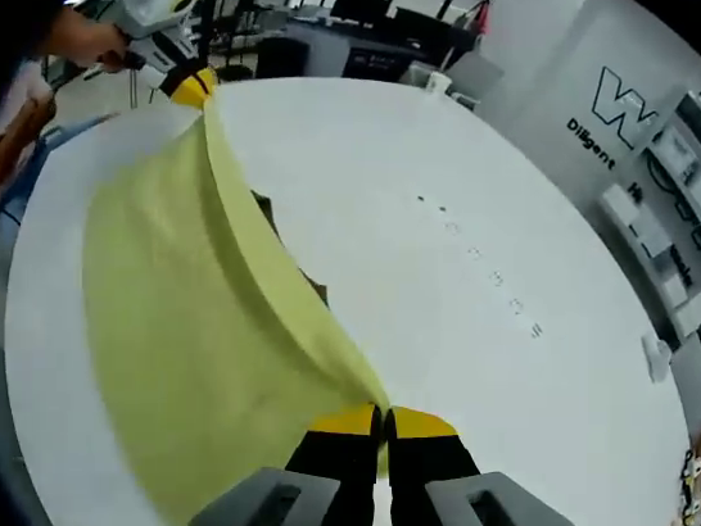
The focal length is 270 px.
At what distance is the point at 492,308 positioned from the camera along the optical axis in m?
0.268

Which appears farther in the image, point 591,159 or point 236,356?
point 591,159

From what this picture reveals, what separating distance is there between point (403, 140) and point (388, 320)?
35.0 centimetres

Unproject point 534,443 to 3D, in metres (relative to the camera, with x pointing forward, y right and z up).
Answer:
(0.180, 0.182, -0.181)

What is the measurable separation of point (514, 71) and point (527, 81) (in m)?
0.131

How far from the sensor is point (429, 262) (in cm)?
28.3

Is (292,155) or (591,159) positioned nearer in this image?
(292,155)

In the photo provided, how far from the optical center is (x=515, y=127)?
6.041 ft

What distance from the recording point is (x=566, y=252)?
0.407m

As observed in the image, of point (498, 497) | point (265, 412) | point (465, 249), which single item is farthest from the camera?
point (465, 249)

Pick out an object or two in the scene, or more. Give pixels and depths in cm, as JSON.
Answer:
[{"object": "garment", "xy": [194, 307], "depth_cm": 16.4}]

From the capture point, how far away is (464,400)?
0.652 ft

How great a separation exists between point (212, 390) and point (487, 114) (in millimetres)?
2401

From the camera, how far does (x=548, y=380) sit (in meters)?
0.229

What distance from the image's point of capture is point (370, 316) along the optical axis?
0.228 meters

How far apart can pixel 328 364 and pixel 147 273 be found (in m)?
0.161

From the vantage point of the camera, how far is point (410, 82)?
1755mm

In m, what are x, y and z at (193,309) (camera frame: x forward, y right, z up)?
(0.163, -0.109, -0.030)
